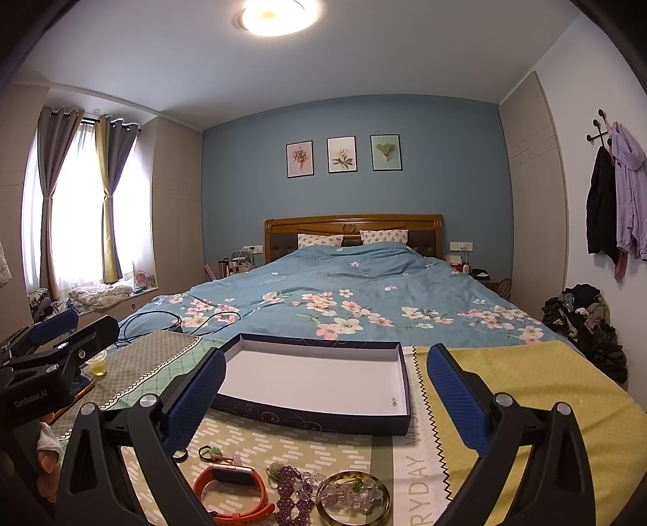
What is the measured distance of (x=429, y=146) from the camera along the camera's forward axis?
2111 millimetres

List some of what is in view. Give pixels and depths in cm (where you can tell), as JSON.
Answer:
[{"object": "empty box", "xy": [319, 382], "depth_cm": 34.7}, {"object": "orange band", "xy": [232, 492]}]

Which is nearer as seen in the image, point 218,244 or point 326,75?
point 326,75

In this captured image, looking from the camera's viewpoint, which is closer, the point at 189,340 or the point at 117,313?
the point at 189,340

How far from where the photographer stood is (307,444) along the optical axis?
0.23 m

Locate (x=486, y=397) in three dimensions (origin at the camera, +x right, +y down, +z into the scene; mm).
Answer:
(55, 40, 65)

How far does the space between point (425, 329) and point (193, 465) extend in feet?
2.28

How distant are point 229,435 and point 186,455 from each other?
2.37 inches

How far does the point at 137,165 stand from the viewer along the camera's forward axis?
1.98m

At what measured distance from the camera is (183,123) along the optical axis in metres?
2.23

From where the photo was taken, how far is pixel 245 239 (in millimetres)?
2759

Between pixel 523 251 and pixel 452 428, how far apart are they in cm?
249.0

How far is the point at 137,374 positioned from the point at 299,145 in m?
2.64

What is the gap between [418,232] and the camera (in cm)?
219.9

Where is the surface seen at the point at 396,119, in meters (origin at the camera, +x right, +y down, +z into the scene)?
(0.741, -1.674, 2.129)

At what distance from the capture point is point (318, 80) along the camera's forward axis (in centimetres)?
183.4

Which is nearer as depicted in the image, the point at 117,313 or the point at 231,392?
the point at 231,392

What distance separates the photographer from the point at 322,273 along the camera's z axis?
4.753 ft
